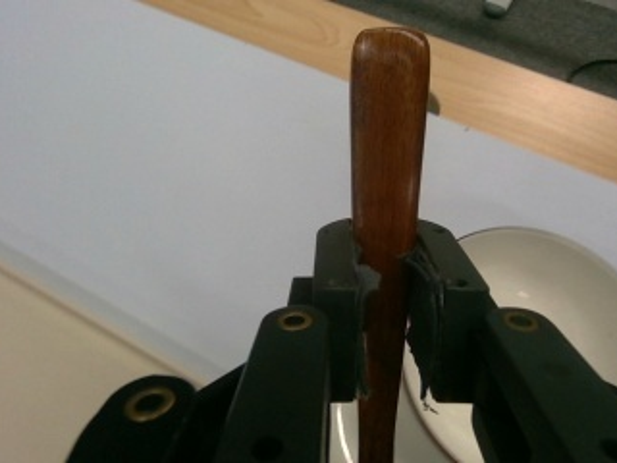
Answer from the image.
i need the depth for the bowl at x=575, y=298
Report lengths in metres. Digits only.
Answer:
0.200
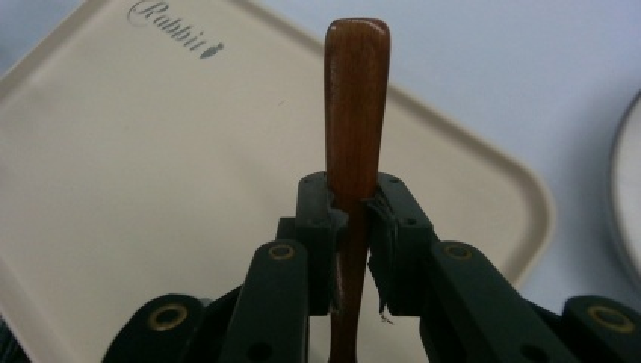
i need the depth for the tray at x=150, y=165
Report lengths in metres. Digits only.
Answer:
0.234
